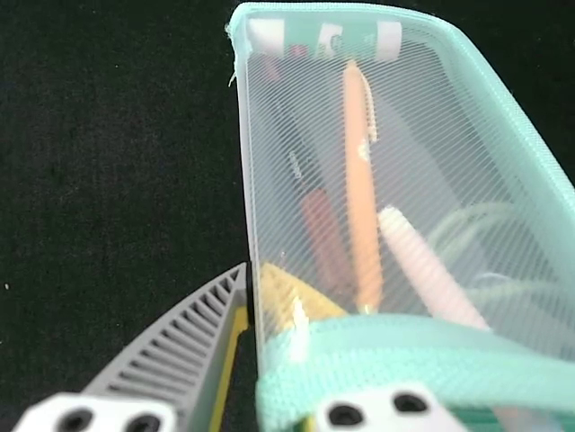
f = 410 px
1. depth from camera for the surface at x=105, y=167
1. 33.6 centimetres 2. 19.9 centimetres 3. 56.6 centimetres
2.
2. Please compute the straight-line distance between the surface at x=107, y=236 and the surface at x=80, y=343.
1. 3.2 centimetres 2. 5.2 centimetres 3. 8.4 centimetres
2.
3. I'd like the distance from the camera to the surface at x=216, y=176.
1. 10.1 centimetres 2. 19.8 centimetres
2.
